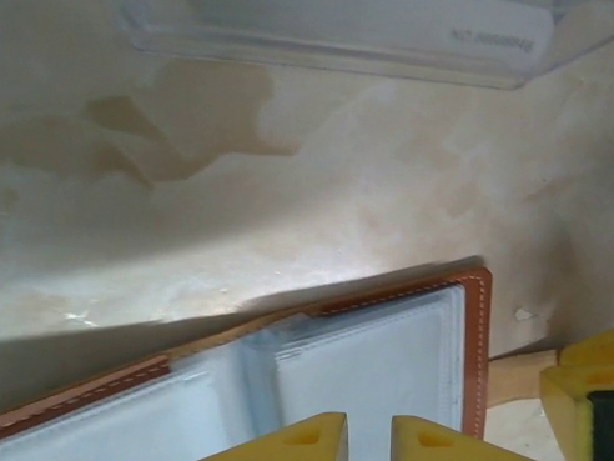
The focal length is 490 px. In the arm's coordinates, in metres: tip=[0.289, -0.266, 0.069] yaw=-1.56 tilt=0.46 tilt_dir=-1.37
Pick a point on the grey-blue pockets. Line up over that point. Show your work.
Grey-blue pockets: at (363, 367)
Where the gripper would land: (298, 334)
Gap right in the image ≈ 0.018 m
Gap up in the image ≈ -0.015 m
Image right, in the arm's axes = (cos(yaw), sin(yaw)) = (cos(-1.56), sin(-1.56)) = (0.011, -1.000)
Image up, in the arm's axes = (-sin(yaw), cos(yaw)) = (1.000, 0.011)
Move = gap right × image right + gap up × image up = 0.018 × (0.011, -1.000) + (-0.015) × (1.000, 0.011) = (-0.015, -0.018) m
Goal = tip + move = (0.289, -0.266) + (-0.015, -0.018) = (0.274, -0.284) m
Length of the move = √((-0.015)² + (-0.018)²) = 0.023 m
Lined up already (within 0.02 m)? 0.023 ≥ 0.02, so no
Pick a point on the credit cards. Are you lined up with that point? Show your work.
Credit cards: at (437, 10)
Where the gripper would land: (298, 334)
Gap right in the image ≈ 0.043 m
Gap up in the image ≈ 0.080 m
Image right, in the arm's axes = (cos(yaw), sin(yaw)) = (cos(-1.56), sin(-1.56)) = (0.011, -1.000)
Image up, in the arm's axes = (-sin(yaw), cos(yaw)) = (1.000, 0.011)
Move = gap right × image right + gap up × image up = 0.043 × (0.011, -1.000) + 0.080 × (1.000, 0.011) = (0.080, -0.042) m
Goal = tip + move = (0.289, -0.266) + (0.080, -0.042) = (0.369, -0.308) m
Length of the move = √(0.080² + (-0.042)²) = 0.090 m
Lined up (within 0.02 m)? 0.090 ≥ 0.02, so no
